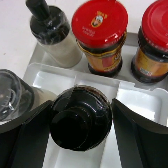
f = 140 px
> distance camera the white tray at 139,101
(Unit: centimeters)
24.7
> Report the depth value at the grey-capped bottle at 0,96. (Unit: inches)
5.9
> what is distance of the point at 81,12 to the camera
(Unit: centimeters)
16.3
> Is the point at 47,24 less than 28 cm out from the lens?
Yes.
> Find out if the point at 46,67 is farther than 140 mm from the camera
Yes.
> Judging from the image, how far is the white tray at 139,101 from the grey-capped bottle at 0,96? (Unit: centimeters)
21.5
